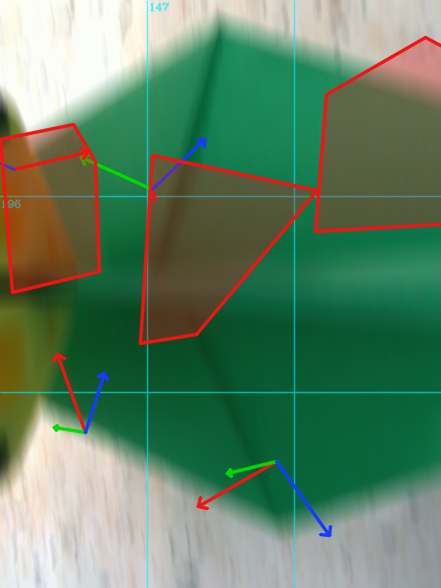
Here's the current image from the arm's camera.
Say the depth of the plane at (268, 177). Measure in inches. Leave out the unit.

4.2

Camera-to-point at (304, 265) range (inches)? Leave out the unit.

4.1

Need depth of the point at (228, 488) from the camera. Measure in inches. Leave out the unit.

4.5

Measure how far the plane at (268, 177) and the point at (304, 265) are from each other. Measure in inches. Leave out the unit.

0.9

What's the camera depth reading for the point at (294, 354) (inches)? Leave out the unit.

4.0

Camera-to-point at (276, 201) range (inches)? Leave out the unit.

4.2

